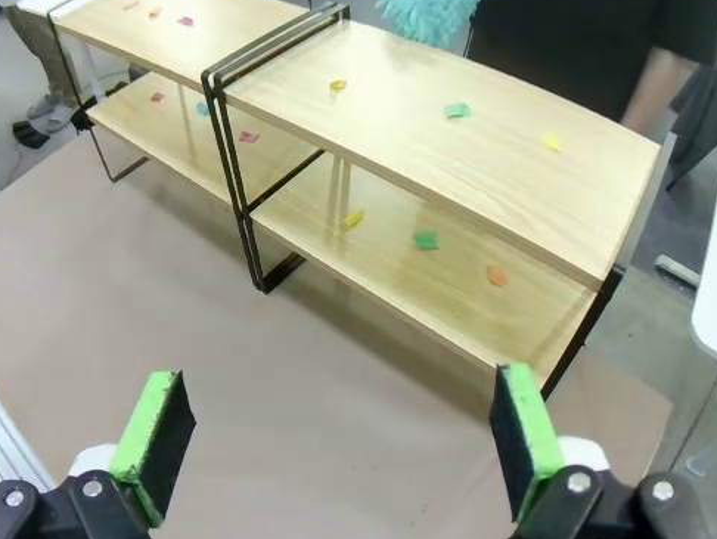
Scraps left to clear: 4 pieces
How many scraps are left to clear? There are 4 pieces left to clear.
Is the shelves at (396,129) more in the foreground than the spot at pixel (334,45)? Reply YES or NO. YES
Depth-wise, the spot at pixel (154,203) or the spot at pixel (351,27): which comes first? The spot at pixel (351,27)
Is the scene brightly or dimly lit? Brightly lit
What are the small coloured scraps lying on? Light wooden shelves
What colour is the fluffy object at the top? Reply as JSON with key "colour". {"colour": "light blue"}
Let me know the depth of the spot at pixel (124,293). 76.1 centimeters
